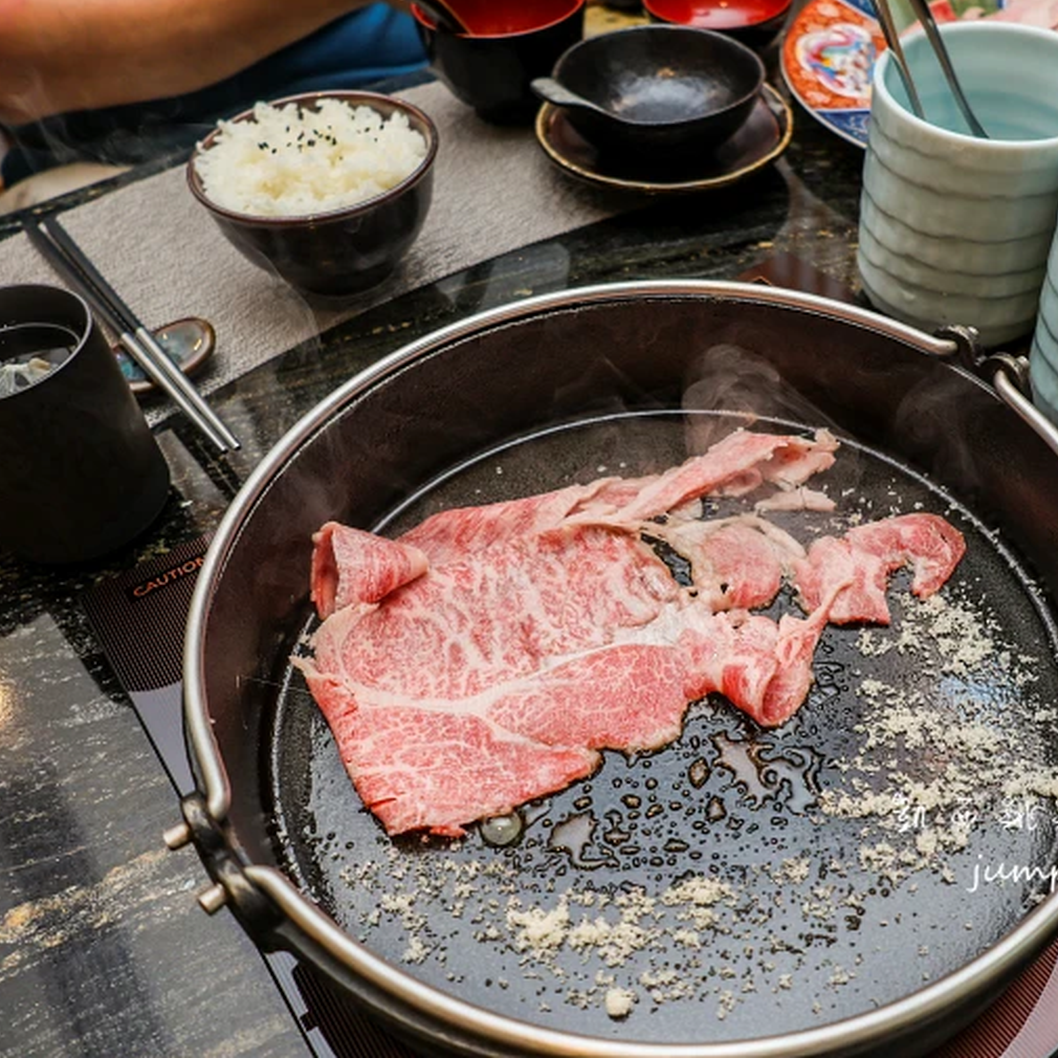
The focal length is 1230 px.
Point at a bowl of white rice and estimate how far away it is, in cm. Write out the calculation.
Pixel: (319, 187)
Edges: (189, 187), (430, 185)
Size in pixels = sqrt((430 - 189)^2 + (187 - 185)^2) = 241 px
Actual size: about 10.3 cm
Distance = focal length * actual size / size in pixels = 1230 * 10.3 / 241 = 52.6 cm
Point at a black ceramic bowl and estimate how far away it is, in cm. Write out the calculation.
Pixel: (336, 231)
Edges: (237, 248), (430, 183)
Size in pixels = sqrt((430 - 237)^2 + (248 - 183)^2) = 204 px
Actual size: about 8.5 cm
Distance = focal length * actual size / size in pixels = 1230 * 8.5 / 204 = 51.2 cm
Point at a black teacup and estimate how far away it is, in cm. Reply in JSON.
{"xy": [36, 430], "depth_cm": 40.8}
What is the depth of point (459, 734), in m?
0.396
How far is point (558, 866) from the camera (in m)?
0.364
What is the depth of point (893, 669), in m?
0.410
